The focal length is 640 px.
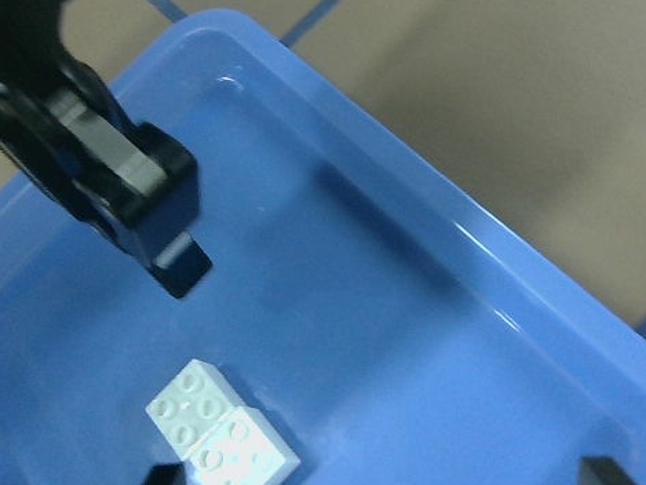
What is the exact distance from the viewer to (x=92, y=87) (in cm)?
19.5

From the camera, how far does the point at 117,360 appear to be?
32.4 centimetres

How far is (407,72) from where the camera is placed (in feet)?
1.08

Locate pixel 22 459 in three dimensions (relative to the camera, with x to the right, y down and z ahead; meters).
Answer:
(-0.151, 0.109, 0.323)

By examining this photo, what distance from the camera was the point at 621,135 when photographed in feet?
0.93

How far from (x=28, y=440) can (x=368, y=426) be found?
0.18 meters

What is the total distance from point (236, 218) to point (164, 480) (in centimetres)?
20.5

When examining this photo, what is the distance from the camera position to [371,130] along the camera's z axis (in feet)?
0.95

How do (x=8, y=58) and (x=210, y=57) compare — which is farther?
(x=210, y=57)

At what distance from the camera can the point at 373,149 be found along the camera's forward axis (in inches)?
11.18

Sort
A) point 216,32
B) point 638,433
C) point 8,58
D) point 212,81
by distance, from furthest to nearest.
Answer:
point 212,81, point 216,32, point 638,433, point 8,58

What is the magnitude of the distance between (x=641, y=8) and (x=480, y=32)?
7.5cm

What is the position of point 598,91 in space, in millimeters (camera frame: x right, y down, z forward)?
(127, -70, 294)

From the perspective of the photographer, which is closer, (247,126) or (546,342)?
(546,342)

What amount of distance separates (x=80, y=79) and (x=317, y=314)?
0.499 ft

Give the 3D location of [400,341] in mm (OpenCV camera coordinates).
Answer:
(34, 43, 282)

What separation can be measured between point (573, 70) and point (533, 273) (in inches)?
4.56

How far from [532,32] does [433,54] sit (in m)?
0.05

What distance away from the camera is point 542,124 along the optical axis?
0.977 ft

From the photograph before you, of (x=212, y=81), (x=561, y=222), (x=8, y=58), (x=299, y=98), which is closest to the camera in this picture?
(x=8, y=58)

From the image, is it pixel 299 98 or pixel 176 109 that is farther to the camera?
pixel 176 109

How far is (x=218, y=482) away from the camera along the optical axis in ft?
0.87

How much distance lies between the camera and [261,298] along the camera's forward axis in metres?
0.31
